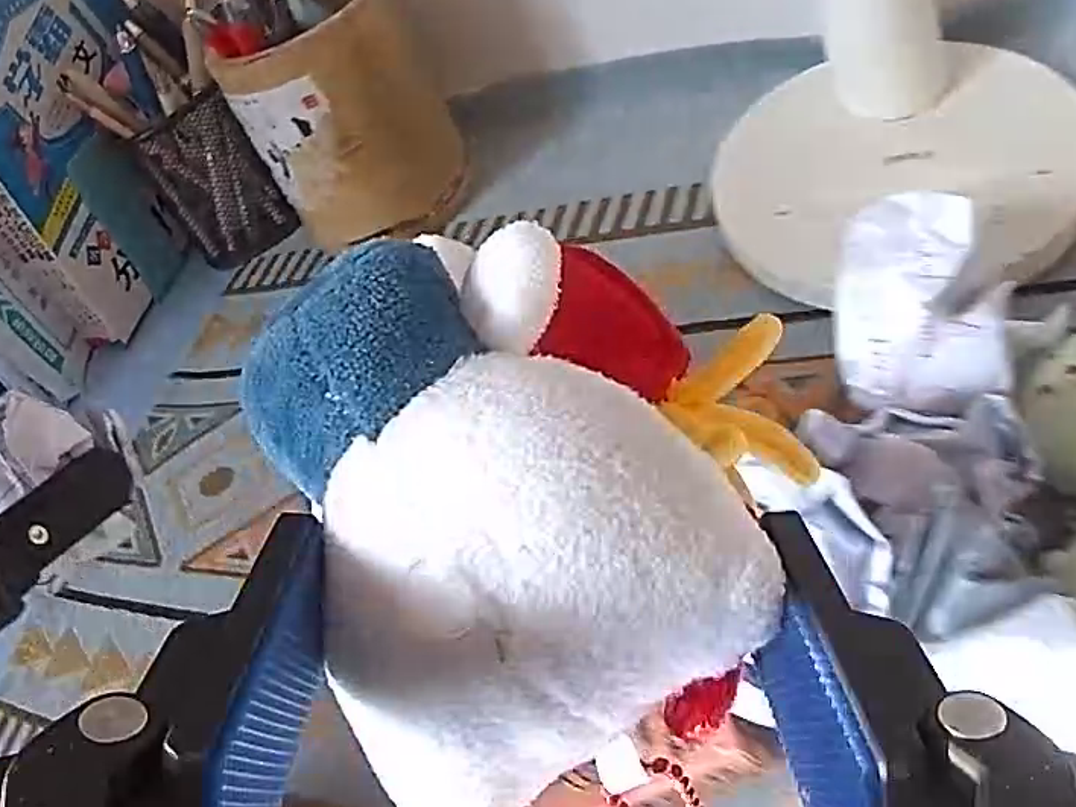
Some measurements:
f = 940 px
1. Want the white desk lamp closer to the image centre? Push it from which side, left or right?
Right
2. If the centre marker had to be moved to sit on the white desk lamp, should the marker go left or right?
Right
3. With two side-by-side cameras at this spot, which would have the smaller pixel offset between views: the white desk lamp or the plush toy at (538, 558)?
The white desk lamp
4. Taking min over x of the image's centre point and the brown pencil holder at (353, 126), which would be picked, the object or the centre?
The object
